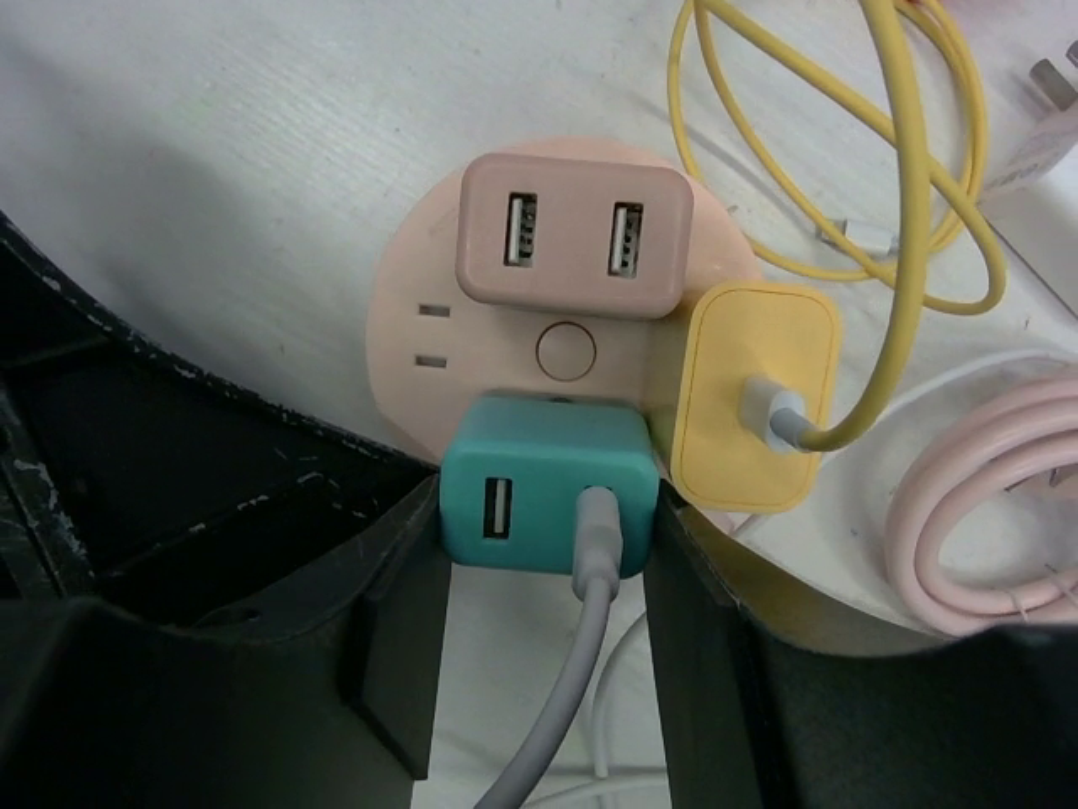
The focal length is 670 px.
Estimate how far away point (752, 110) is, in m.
0.196
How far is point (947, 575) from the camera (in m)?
0.212
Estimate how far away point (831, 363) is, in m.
0.124
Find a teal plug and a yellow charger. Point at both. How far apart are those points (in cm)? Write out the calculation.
Teal plug: pixel (522, 455), depth ≈ 12.1 cm
Yellow charger: pixel (765, 336), depth ≈ 12.3 cm
Gap across the image ≈ 5.0 cm
Depth gap = 12.3 - 12.1 = 0.2 cm
Distance = sqrt(gap across the image^2 + depth gap^2) = sqrt(5.0^2 + 0.2^2) = 5.0 cm
